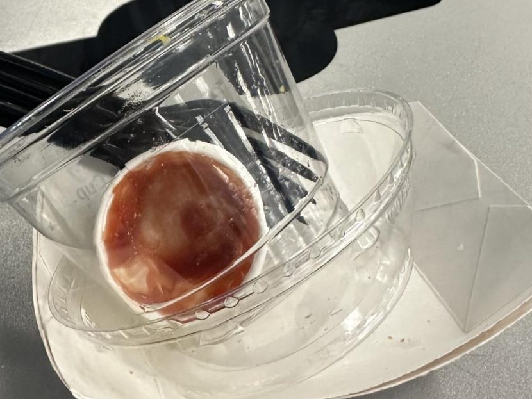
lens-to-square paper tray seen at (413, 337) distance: 320 mm
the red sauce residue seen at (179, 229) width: 51 mm
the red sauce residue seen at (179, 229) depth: 308 mm
